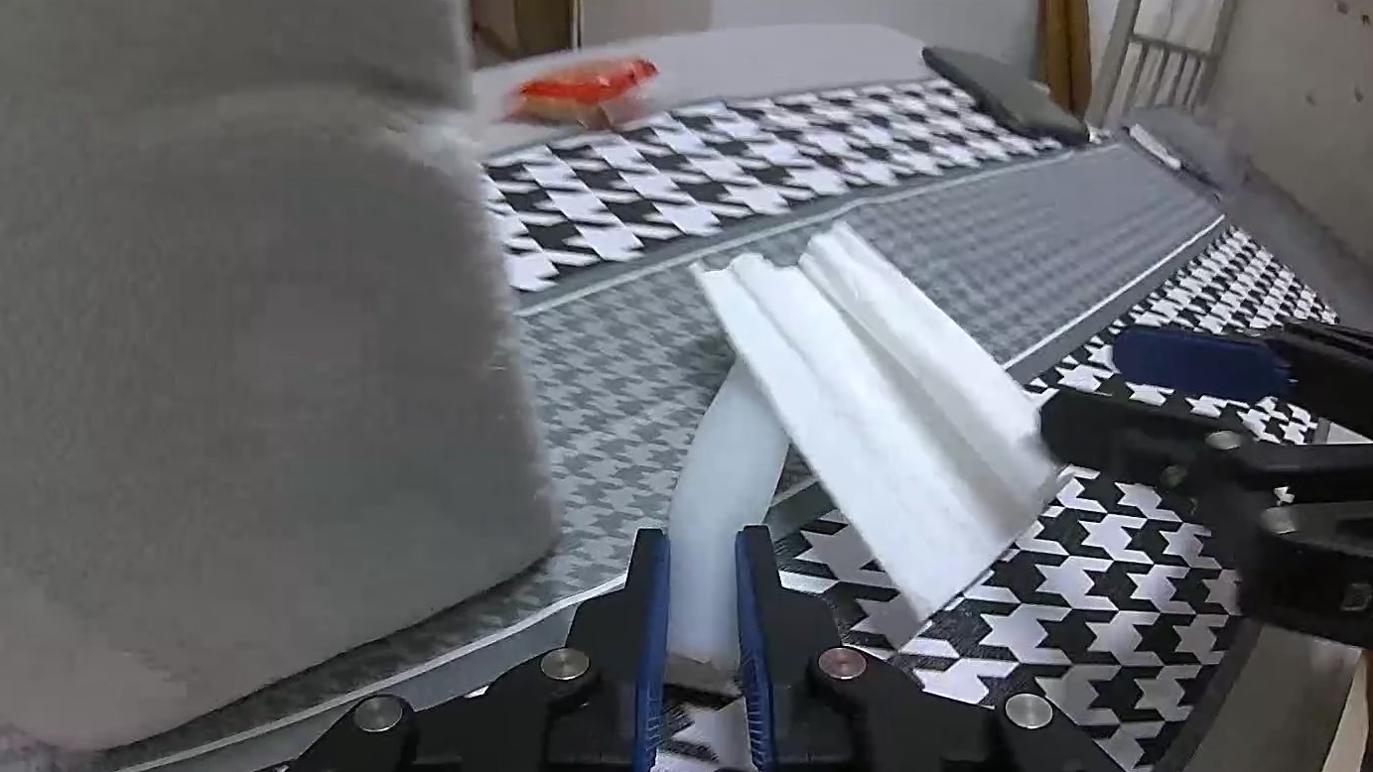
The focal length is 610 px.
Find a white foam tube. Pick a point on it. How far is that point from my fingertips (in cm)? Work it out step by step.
Where the fingertips would meet: pixel (698, 547), depth ≈ 13.1 cm
White foam tube: pixel (725, 487), depth ≈ 13.7 cm
Ahead = object depth − fingertip depth = 13.7 − 13.1 = 0.6 cm
Right of the fingertips ≈ 0.6 cm
Down from the fingertips ≈ -1.2 cm
Total distance = √(ahead² + right² + down²) = √(0.6² + 0.6² + (-1.2)²) = 1.5 cm
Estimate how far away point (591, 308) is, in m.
0.21
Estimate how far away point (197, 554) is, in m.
0.07
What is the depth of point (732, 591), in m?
0.13
